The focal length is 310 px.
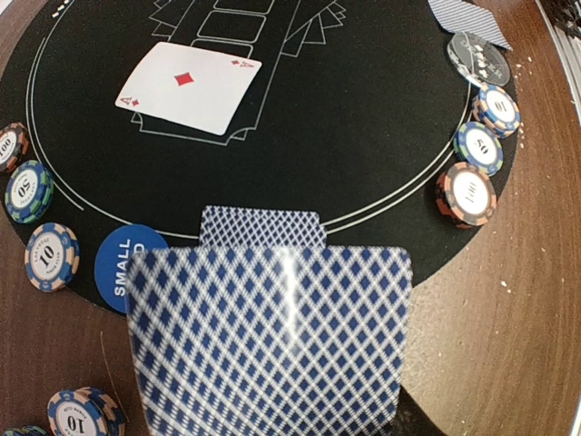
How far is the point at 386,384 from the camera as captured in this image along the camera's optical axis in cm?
6.1

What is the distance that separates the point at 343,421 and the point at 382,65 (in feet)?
0.700

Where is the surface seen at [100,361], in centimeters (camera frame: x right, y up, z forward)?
(-11.3, -7.6, 13.8)

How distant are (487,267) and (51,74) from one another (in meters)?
0.357

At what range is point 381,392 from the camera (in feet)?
0.199

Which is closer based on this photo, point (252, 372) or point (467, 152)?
point (252, 372)

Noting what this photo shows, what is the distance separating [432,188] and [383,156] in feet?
0.119

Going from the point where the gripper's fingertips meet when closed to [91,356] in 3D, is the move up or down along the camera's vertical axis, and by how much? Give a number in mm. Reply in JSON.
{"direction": "down", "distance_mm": 22}

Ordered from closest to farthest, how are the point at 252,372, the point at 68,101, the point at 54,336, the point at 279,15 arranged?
the point at 252,372
the point at 54,336
the point at 68,101
the point at 279,15

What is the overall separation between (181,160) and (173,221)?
3.6 centimetres

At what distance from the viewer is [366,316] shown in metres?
0.060

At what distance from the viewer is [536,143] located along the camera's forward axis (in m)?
0.198

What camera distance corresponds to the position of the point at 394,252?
0.204 ft

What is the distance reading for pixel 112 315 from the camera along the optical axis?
0.475 feet

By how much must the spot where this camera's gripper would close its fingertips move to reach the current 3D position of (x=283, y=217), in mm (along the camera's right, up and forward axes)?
(-9, 58, 68)

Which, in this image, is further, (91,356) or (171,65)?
(171,65)

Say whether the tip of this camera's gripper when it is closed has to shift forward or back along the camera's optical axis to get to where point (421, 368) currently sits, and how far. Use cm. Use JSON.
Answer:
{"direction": "forward", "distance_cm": 6.0}

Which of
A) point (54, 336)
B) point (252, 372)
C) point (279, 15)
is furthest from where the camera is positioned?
point (279, 15)

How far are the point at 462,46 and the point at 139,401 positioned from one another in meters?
0.342

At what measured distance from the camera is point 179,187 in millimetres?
161

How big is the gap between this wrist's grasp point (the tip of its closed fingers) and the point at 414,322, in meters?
0.092

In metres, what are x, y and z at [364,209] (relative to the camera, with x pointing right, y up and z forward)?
(0.037, 0.010, 0.167)

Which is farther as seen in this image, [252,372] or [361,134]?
[361,134]

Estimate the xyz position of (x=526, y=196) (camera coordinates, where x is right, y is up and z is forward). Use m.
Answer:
(0.172, 0.023, 0.185)

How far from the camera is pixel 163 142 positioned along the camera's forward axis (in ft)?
0.545

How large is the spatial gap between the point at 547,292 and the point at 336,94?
8.21 inches

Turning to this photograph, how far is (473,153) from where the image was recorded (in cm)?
17.6
